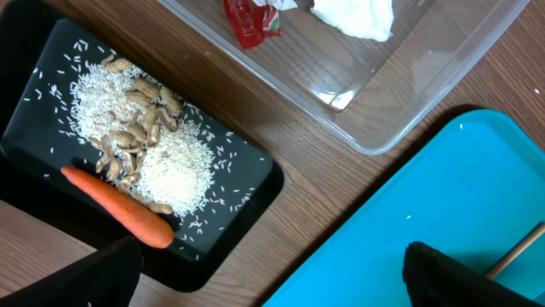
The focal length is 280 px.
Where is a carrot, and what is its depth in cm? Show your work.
Pixel: (150, 228)
Edges: (67, 166), (169, 243)
Apparent span = sqrt((169 - 67)**2 + (243 - 166)**2) = 128 px
Actual span ~ 13.4 cm
Depth = focal length * actual span / apparent span = 280 * 13.4 / 128 = 29.3 cm
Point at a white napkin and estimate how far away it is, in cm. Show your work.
Pixel: (362, 17)
Edges: (324, 20), (392, 20)
Apparent span = 392 - 324 = 68 px
Actual span ~ 6.4 cm
Depth = focal length * actual span / apparent span = 280 * 6.4 / 68 = 26.4 cm
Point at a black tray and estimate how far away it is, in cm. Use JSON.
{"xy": [40, 34], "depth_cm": 24.9}
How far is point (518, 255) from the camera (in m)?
0.346
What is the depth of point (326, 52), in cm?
26.9
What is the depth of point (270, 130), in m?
0.292
